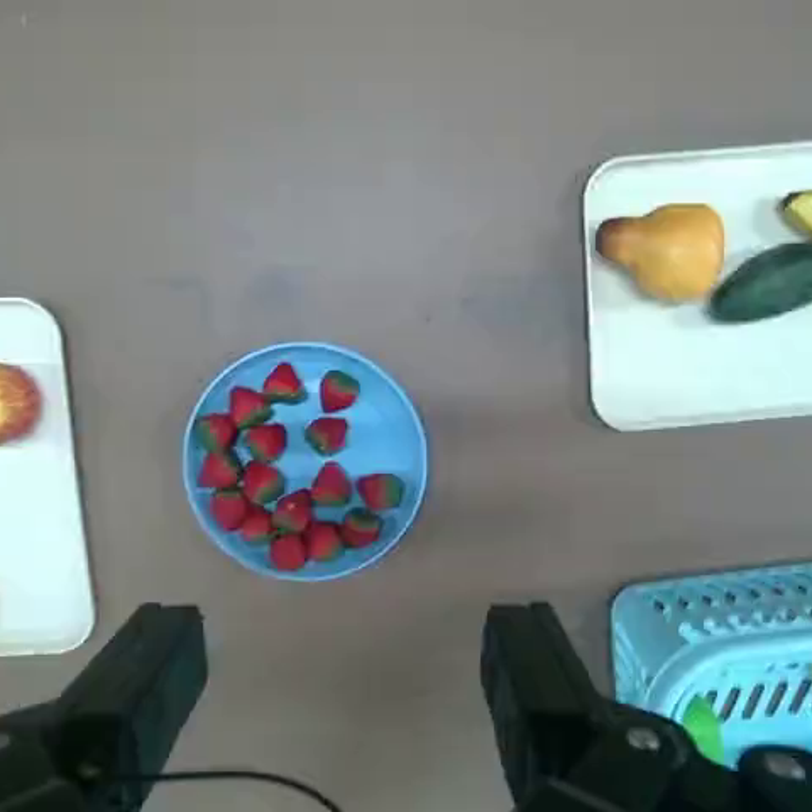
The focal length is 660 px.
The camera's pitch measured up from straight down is 8 deg.
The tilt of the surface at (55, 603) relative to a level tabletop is 0 deg.
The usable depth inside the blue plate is 2.3 cm.
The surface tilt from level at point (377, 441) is 4 deg.
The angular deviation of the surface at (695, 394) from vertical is 90 deg.
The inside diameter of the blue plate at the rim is 18.9 cm.
